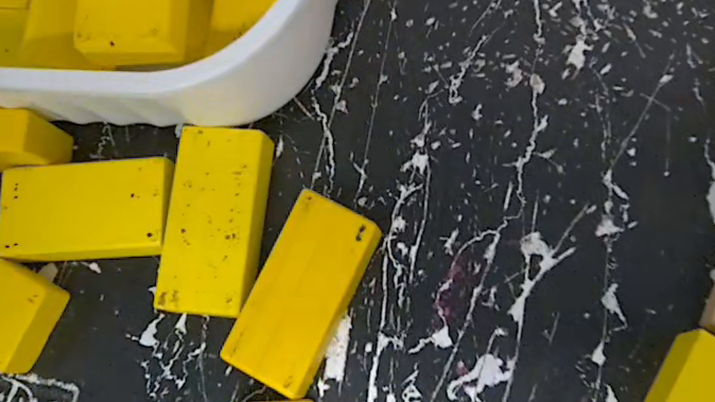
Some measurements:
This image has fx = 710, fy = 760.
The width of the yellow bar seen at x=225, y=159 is 3.3 cm.
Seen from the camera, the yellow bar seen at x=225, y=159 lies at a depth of 24.7 cm.
